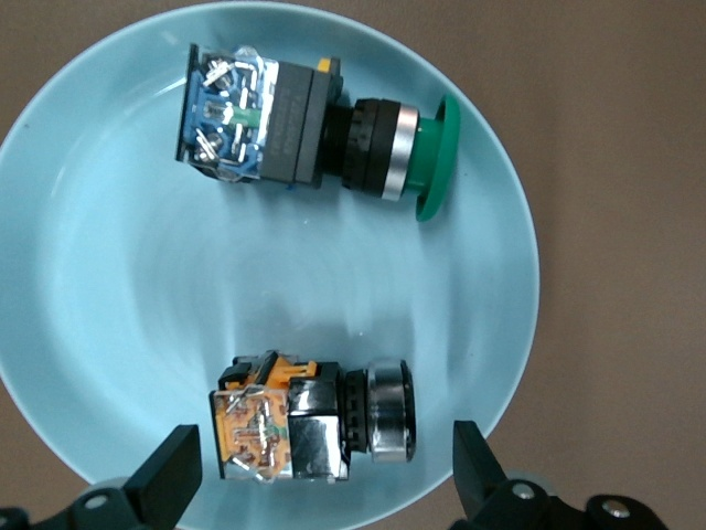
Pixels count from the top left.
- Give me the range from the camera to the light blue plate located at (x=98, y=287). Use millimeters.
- 157 millimeters
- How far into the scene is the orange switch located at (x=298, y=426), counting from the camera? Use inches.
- 5.5 inches
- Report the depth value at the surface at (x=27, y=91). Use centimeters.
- 14.5 centimeters
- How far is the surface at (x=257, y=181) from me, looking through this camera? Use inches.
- 5.5 inches
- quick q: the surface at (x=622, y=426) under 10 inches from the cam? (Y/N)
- Y
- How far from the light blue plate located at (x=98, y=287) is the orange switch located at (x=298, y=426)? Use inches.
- 3.6 inches
